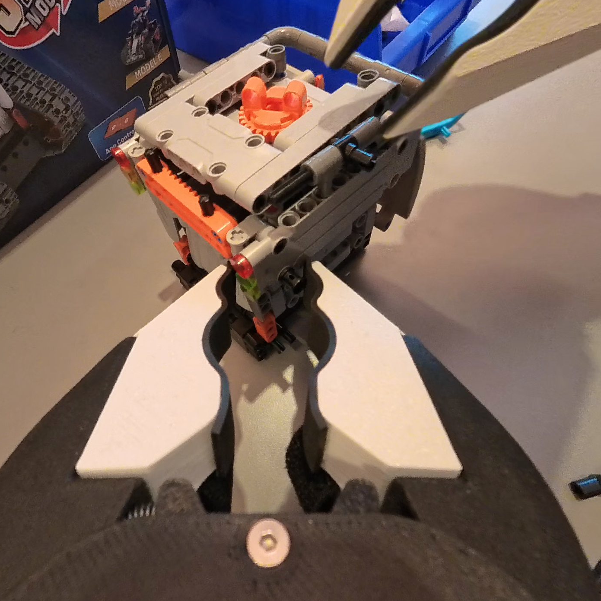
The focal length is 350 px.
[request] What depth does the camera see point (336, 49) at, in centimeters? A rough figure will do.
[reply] 10 cm.
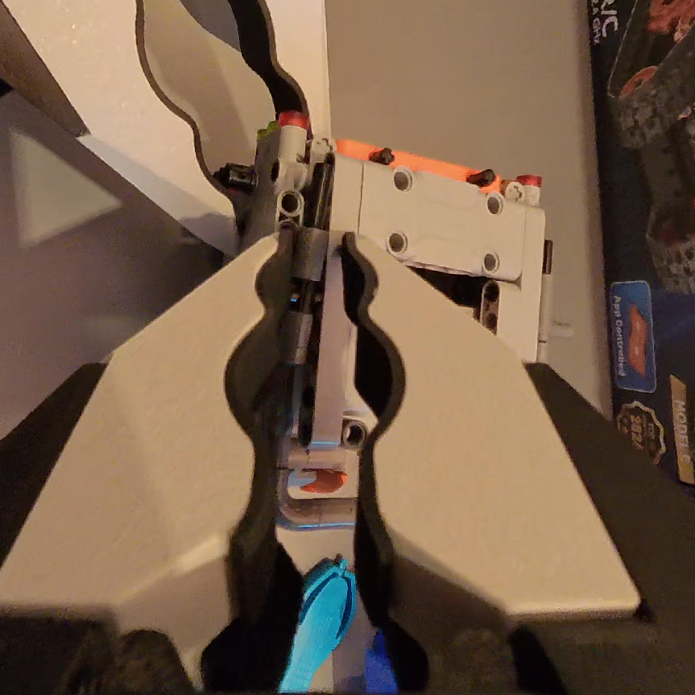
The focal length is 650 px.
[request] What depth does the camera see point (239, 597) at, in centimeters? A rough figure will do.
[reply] 7 cm.
